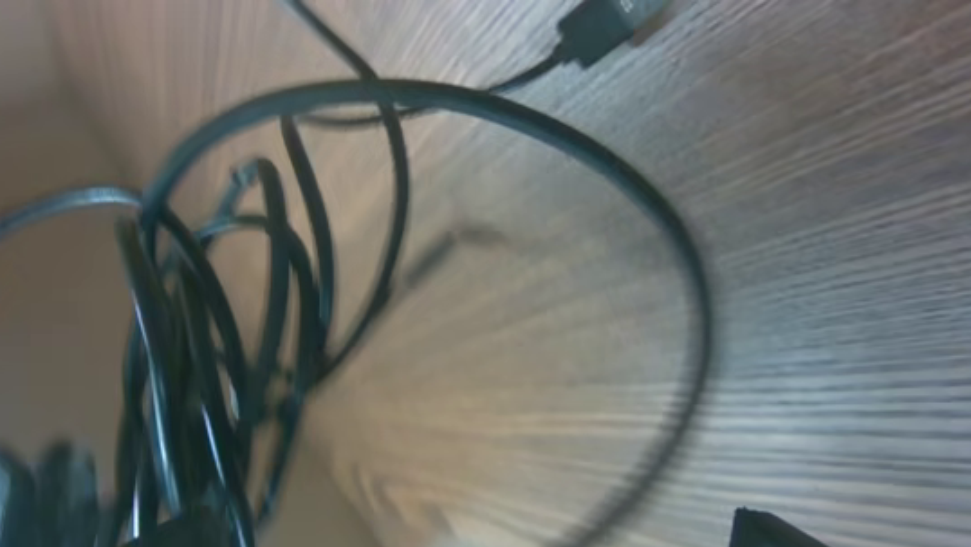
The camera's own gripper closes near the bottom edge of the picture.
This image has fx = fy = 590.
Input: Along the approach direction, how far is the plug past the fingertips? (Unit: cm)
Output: 11.3
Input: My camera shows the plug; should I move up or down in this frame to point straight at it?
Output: up
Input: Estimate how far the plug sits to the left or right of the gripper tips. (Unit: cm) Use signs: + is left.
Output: -3.3
